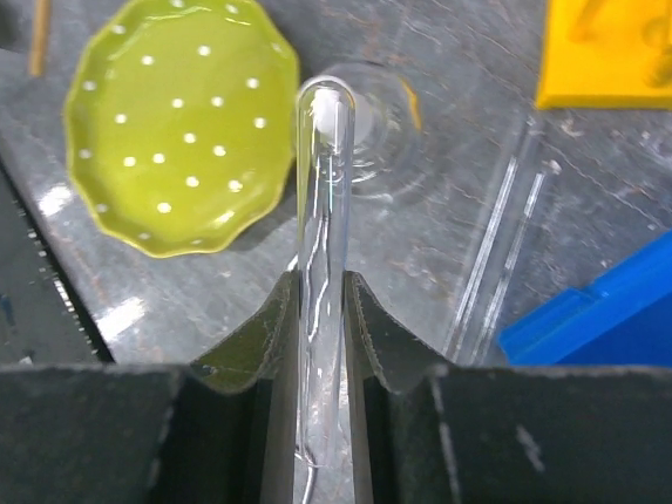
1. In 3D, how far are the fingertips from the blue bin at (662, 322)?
Around 222mm.
